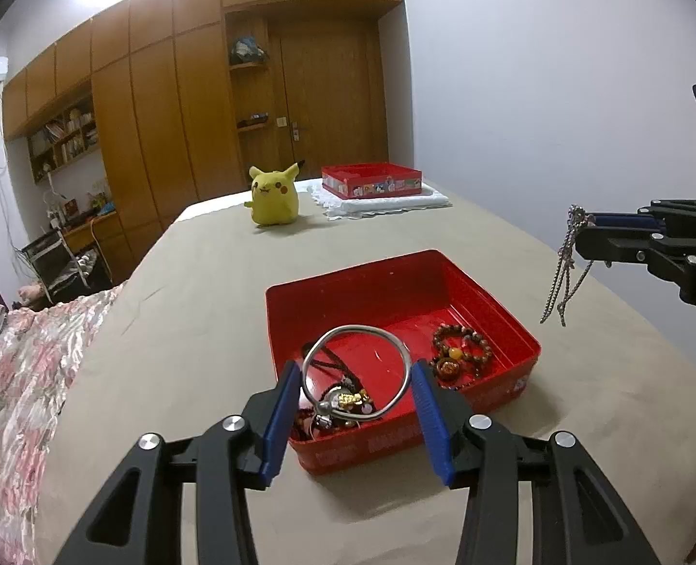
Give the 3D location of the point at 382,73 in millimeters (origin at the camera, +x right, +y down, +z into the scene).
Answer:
(310, -1995, 2301)

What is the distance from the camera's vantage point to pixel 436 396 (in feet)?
0.299

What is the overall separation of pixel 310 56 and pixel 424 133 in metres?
1.298

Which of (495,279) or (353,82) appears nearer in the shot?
(495,279)

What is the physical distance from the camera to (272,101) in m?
1.927

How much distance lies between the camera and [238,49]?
152.1 centimetres

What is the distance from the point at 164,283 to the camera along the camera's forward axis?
54.9cm

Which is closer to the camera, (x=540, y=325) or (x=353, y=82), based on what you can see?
(x=540, y=325)

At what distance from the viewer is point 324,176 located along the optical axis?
35.58 inches

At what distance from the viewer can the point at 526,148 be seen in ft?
3.507

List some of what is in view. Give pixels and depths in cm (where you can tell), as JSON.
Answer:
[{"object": "brown bead bracelet", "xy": [462, 342]}, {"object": "silver bangle", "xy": [356, 333]}, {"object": "floral bedspread", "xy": [18, 396]}, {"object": "yellow Pikachu plush", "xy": [273, 196], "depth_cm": 68.8}, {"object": "white cloth", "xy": [379, 205], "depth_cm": 75.1}, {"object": "silver chain necklace", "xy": [567, 270]}]

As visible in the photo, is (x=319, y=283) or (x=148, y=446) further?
(x=319, y=283)

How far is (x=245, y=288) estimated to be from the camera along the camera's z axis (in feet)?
1.648

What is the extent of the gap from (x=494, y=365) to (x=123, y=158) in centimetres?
247.5

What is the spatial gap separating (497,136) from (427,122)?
2.537 feet

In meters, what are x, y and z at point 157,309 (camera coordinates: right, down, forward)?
(-0.354, 0.048, 0.470)

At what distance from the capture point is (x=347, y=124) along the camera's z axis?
251.3cm

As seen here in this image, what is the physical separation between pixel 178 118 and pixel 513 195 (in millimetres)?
2161
